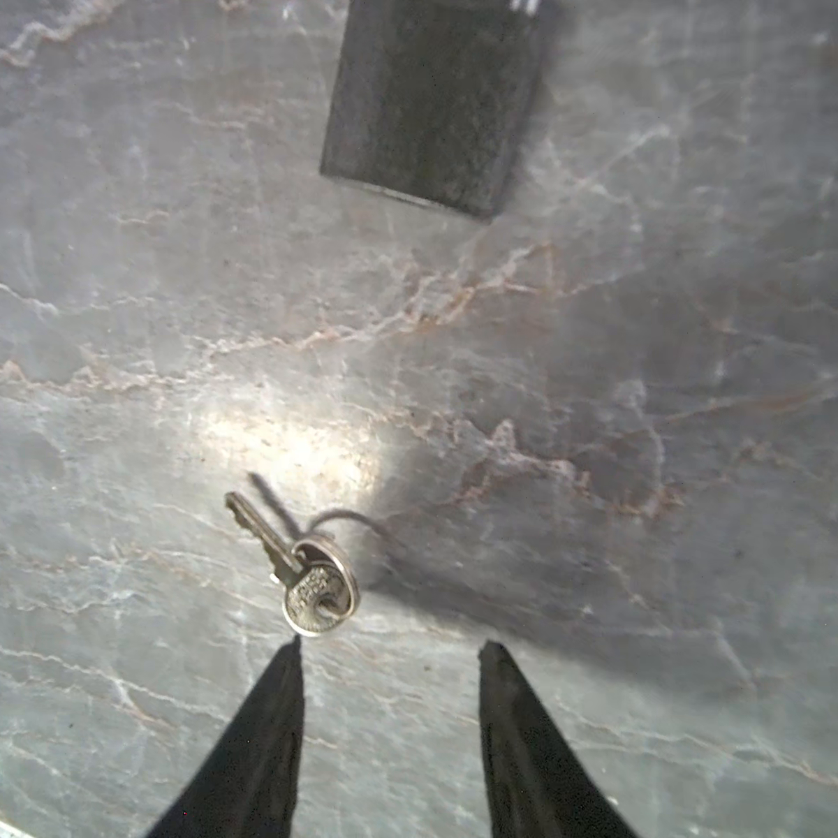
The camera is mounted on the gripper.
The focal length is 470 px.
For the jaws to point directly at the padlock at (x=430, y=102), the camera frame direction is up.
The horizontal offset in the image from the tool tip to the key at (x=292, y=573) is 1 inch left.
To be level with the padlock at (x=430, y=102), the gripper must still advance 1 inch.
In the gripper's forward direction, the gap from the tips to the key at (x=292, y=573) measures 1 inch.
